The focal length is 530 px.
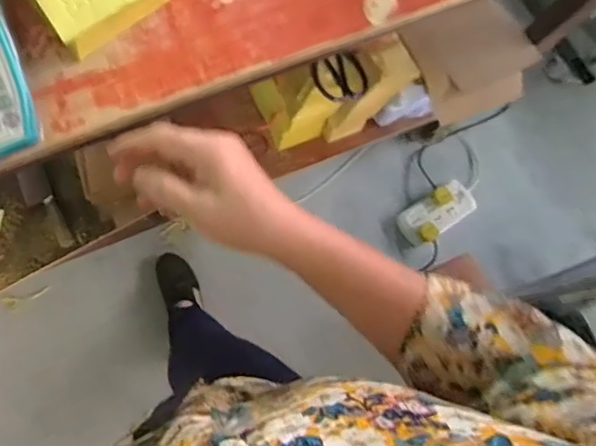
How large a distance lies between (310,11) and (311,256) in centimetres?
31.6

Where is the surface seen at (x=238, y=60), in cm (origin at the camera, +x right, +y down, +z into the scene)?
(-6.3, -16.9, 54.1)

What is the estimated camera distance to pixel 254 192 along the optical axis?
1.172 ft

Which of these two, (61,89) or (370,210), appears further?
(370,210)

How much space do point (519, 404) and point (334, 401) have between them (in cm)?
13.7

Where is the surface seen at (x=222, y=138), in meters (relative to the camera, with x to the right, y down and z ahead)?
(-0.053, -0.059, 0.363)

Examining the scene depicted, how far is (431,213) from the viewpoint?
1.499 metres

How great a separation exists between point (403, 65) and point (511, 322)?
0.635 meters

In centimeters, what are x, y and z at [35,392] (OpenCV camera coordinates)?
(-64.5, 42.1, 122.5)

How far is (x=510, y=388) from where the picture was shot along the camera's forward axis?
0.400 meters

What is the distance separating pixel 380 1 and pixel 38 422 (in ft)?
3.932

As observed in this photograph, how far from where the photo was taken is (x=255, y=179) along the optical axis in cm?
36.7

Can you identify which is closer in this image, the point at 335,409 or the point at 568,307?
the point at 335,409

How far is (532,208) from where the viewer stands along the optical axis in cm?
168.2

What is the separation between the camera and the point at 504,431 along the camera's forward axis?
11.37 inches

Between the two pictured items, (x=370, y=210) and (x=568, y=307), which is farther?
(x=370, y=210)

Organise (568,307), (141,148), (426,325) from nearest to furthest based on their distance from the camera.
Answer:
1. (141,148)
2. (426,325)
3. (568,307)

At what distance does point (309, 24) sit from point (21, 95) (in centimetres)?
30.7

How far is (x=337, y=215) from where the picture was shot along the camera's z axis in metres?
1.485

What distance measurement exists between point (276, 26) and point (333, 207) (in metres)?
0.944

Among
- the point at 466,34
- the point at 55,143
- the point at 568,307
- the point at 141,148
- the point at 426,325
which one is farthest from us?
the point at 568,307

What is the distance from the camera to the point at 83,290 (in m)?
1.266

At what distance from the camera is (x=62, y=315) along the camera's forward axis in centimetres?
125.7
